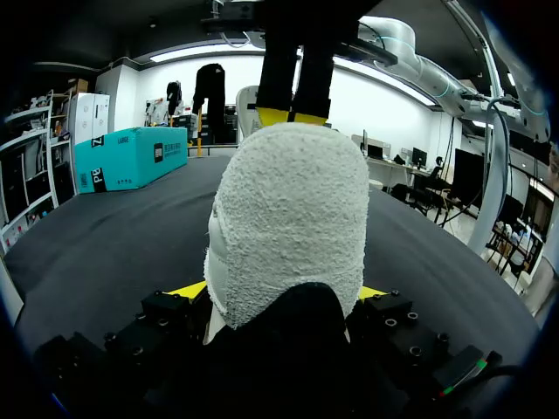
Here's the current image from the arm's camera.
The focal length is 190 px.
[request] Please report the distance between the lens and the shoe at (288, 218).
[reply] About 2.2 in.
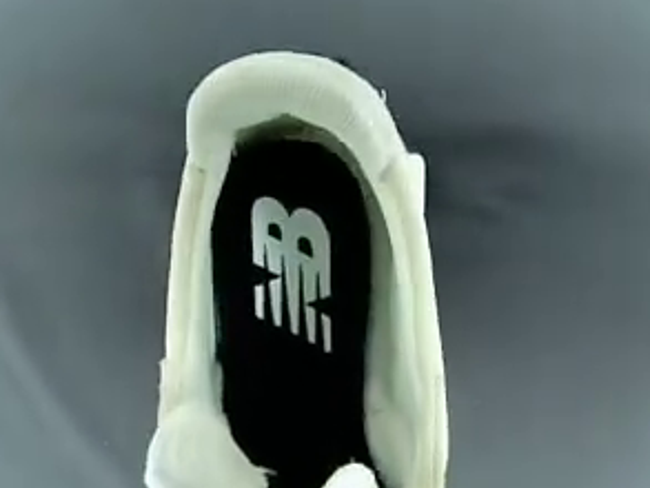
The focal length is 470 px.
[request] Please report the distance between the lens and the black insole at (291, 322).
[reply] About 6.9 in.
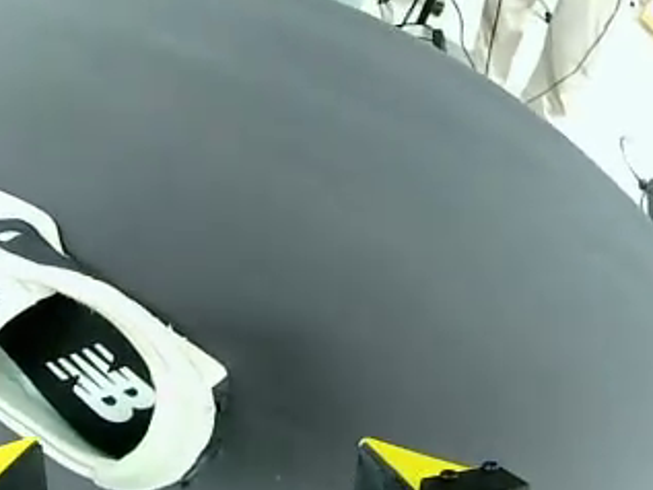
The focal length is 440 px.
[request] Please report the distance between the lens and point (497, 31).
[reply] About 46.3 in.
